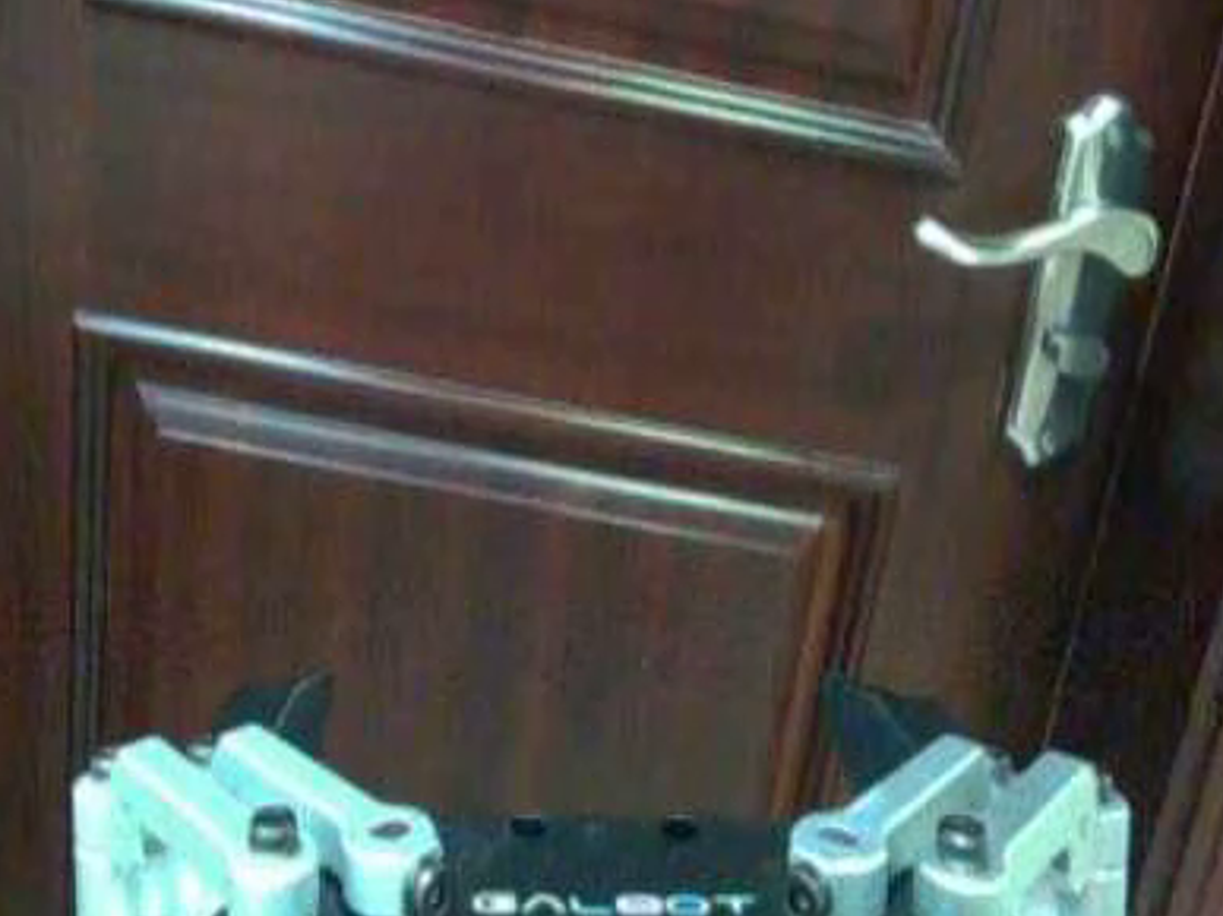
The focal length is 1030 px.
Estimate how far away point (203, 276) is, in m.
0.545
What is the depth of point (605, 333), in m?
0.553
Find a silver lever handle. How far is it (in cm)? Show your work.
Pixel: (1107, 235)
Edges: (914, 229), (1157, 243)
Span in the image = sqrt((1157 - 914)^2 + (243 - 229)^2) = 243 px
Physical span ≈ 11.7 cm
Depth = focal length * physical span / span in the image = 1030 * 11.7 / 243 = 49.6 cm
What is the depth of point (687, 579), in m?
0.586
